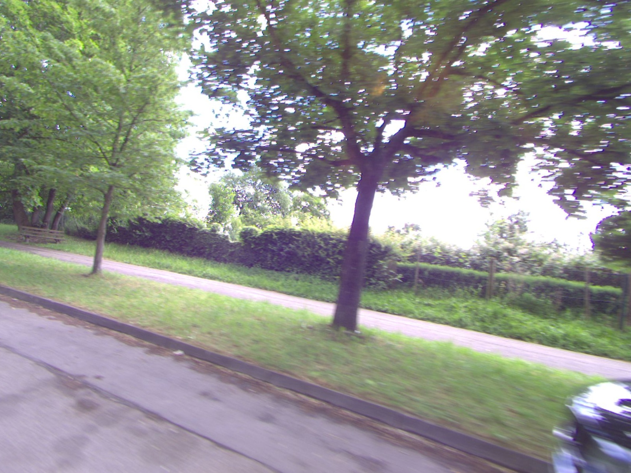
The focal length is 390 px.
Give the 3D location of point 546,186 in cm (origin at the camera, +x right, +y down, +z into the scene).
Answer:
(402, -84, 704)

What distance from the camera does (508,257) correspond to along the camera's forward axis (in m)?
14.3

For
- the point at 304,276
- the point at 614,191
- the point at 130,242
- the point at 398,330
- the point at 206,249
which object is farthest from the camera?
the point at 130,242

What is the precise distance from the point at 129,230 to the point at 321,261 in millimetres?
13091

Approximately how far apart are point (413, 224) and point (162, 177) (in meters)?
13.7

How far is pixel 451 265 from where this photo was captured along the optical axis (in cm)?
1503

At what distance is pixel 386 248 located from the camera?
14126 millimetres

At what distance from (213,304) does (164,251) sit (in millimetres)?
14466

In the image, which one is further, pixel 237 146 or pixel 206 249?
pixel 206 249

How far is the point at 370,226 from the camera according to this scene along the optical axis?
21.5ft

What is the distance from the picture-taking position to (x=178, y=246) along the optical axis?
20.1 m

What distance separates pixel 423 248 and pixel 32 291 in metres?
13.1

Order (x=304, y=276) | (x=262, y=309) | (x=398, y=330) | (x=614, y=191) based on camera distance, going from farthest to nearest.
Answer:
1. (x=304, y=276)
2. (x=398, y=330)
3. (x=262, y=309)
4. (x=614, y=191)

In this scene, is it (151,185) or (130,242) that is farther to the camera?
(130,242)

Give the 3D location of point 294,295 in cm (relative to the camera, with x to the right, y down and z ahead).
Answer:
(-76, 206, 1394)

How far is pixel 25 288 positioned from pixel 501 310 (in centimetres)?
1179

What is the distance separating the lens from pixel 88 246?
71.6 ft

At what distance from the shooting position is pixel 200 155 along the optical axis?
6771 millimetres

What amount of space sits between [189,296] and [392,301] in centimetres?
695

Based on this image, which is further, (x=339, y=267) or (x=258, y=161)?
(x=339, y=267)

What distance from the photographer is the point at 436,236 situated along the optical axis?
62.9ft

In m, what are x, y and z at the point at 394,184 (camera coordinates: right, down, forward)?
(1.51, -0.95, 7.59)

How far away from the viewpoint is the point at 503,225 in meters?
15.0
